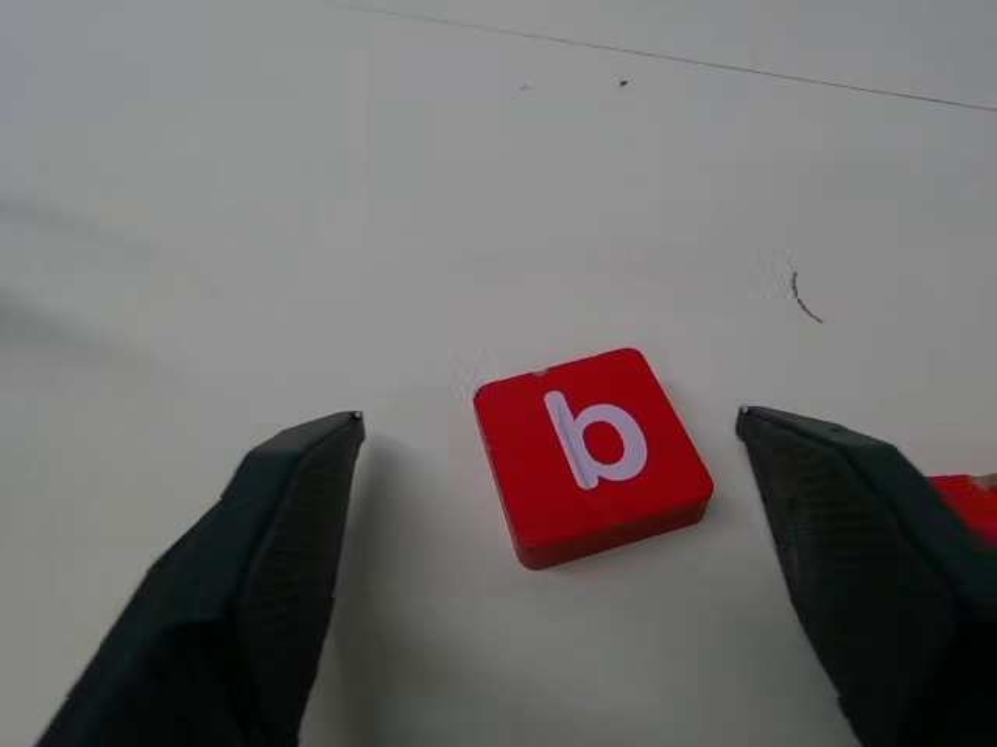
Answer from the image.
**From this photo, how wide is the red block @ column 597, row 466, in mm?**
34

